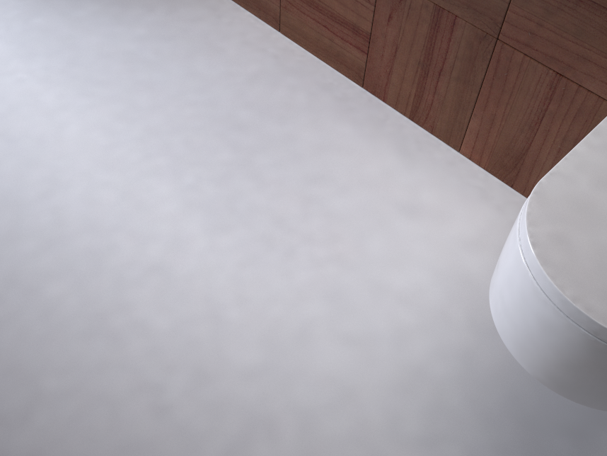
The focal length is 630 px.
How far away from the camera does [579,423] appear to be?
3.58 ft

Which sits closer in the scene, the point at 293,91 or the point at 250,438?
the point at 250,438

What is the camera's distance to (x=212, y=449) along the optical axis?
3.40 ft

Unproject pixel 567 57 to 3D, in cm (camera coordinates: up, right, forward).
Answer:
(32, 49, 117)

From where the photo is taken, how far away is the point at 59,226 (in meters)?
1.31

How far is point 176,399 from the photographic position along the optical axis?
1086mm

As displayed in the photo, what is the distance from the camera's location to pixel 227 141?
1.49 meters

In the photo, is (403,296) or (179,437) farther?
(403,296)

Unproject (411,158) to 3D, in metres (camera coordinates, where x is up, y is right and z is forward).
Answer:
(0.16, 0.26, 1.49)

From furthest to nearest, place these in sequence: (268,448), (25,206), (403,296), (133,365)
(25,206), (403,296), (133,365), (268,448)

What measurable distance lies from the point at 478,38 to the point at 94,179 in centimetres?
87

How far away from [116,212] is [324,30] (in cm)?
72

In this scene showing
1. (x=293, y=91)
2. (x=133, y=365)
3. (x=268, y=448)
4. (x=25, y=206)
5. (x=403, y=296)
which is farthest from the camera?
(x=293, y=91)

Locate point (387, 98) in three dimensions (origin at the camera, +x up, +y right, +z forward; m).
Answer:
(0.33, 0.21, 1.59)

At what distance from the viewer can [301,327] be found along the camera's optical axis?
119 centimetres

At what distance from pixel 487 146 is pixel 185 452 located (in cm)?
92

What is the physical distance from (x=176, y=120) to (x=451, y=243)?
0.71 m

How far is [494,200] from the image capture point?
142cm

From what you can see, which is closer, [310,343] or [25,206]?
[310,343]

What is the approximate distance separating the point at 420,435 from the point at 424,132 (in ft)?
2.53

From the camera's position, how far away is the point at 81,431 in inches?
41.1

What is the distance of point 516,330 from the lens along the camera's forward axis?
852 mm

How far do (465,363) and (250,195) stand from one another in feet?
1.90
